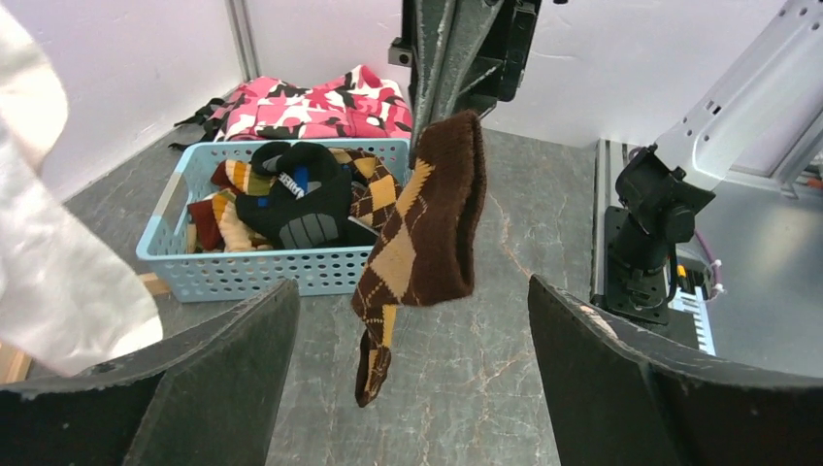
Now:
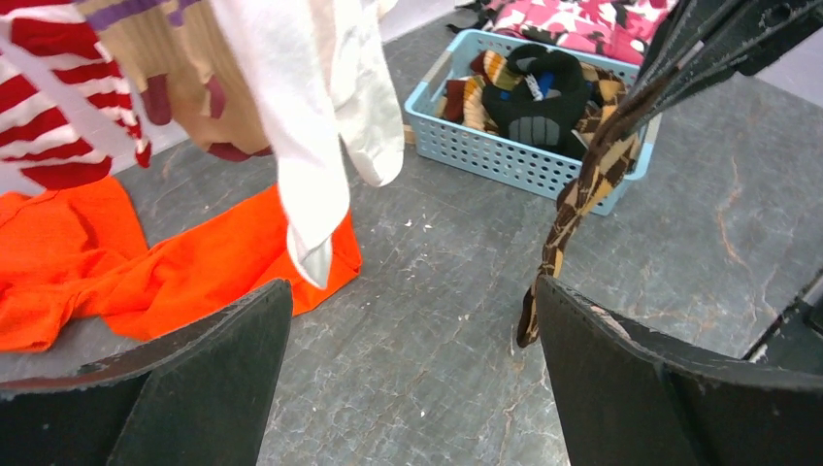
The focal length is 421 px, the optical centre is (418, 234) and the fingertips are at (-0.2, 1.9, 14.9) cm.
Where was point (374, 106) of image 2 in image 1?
[75, 278]
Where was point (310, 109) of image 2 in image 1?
out of view
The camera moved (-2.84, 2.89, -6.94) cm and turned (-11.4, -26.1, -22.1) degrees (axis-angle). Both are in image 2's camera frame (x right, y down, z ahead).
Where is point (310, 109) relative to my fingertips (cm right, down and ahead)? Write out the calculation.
Same point in image 1: out of view, so can't triangulate
Depth by eye ≈ 17.4 cm
Right of the camera = (x − centre x) × depth ÷ focal length = (310 − 418) × 17.4 ÷ 421 = -4.5 cm
Down from the camera = (y − centre y) × depth ÷ focal length = (109 − 234) × 17.4 ÷ 421 = -5.2 cm
From the fingertips = (right, down, depth) − fingertips = (-4.5, -5.2, 17.4) − (-0.2, 1.9, 14.9) = (-4.3, -7.1, 2.5) cm
Would closing now pinch that exact spot? no
